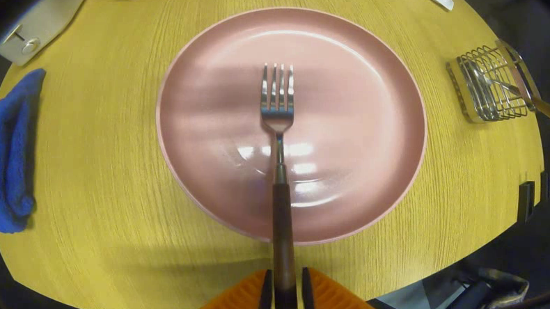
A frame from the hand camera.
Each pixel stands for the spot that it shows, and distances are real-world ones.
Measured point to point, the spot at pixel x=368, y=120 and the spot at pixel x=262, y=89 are 92 millimetres apart.
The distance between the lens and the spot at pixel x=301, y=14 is 165 millimetres.
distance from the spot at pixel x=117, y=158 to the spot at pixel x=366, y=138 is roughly 212 millimetres
